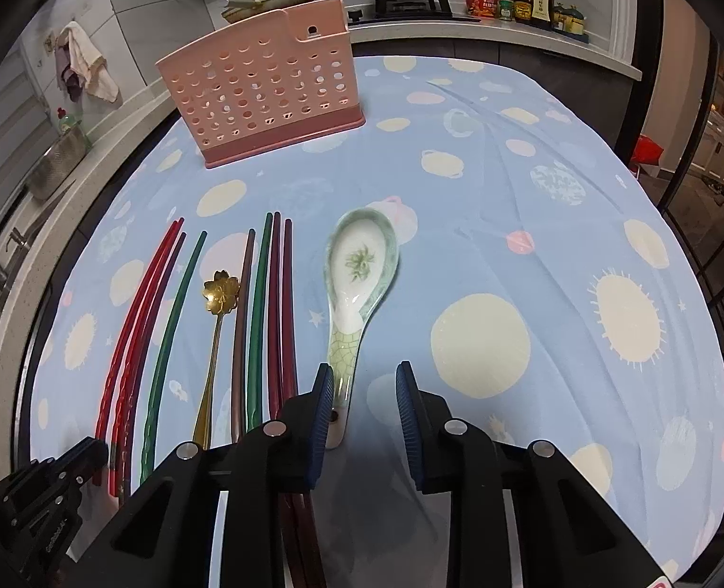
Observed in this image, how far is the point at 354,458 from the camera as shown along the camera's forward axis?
0.116 metres

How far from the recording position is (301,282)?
0.170 m

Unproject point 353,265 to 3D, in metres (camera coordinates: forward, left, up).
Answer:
(0.159, 0.005, 0.015)

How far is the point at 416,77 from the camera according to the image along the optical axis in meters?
0.336

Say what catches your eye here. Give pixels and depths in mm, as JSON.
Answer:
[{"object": "gold flower spoon", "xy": [221, 290], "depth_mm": 165}, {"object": "pink perforated holder", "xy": [265, 92], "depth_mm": 217}, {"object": "ceramic spoon", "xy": [362, 262], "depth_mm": 158}]

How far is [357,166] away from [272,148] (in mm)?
109

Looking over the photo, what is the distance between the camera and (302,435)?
0.076 m

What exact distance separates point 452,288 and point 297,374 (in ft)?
0.305

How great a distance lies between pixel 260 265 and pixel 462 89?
0.343m

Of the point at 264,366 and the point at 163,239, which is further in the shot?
the point at 163,239

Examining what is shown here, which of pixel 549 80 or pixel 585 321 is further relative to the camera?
pixel 549 80

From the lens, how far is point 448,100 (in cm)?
28.4

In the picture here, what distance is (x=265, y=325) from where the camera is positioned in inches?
6.25

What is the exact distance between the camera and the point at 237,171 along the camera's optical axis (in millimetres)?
258

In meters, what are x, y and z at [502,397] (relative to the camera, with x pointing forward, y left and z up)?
(0.119, -0.065, -0.048)

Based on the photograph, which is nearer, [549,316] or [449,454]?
[449,454]

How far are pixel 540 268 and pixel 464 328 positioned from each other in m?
0.064

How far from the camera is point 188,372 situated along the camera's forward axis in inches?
5.90
